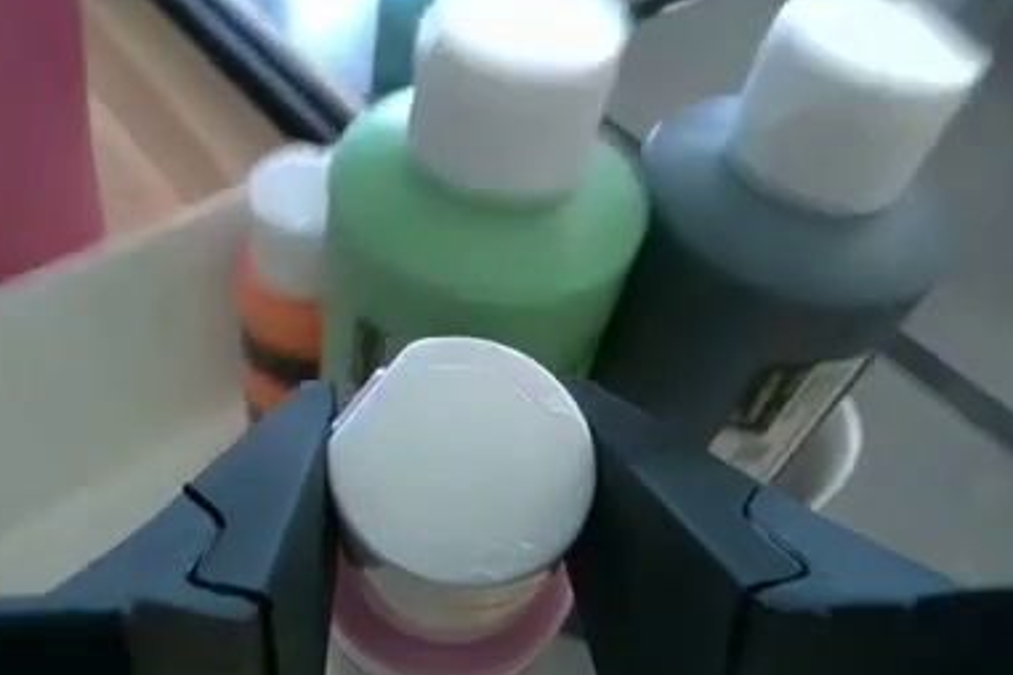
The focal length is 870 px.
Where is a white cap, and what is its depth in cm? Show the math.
Pixel: (868, 70)
Opposite edges: (763, 41), (926, 150)
Apparent span = √((926 - 763)² + (150 - 41)²) = 196 px
True span ≈ 2.6 cm
Depth = focal length · true span / apparent span = 870 · 2.6 / 196 = 11.5 cm
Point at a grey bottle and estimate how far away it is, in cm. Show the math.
Pixel: (790, 261)
Opposite edges: (676, 119), (907, 311)
Apparent span = √((907 - 676)² + (311 - 119)²) = 300 px
True span ≈ 4.5 cm
Depth = focal length · true span / apparent span = 870 · 4.5 / 300 = 13.1 cm
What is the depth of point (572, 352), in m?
0.138
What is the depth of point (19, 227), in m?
0.265
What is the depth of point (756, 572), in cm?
6.3
